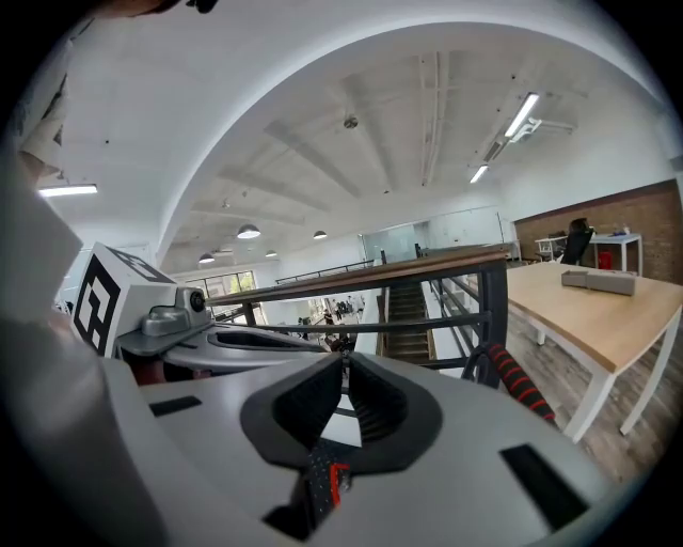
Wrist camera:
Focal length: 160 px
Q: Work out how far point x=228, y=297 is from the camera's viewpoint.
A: Its depth is about 1.02 metres.
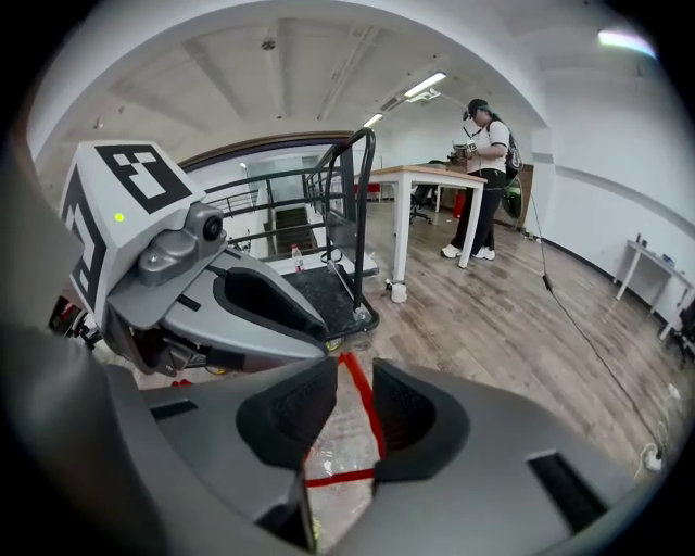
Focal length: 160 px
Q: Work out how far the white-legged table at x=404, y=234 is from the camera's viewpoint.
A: Its depth is about 0.93 metres.
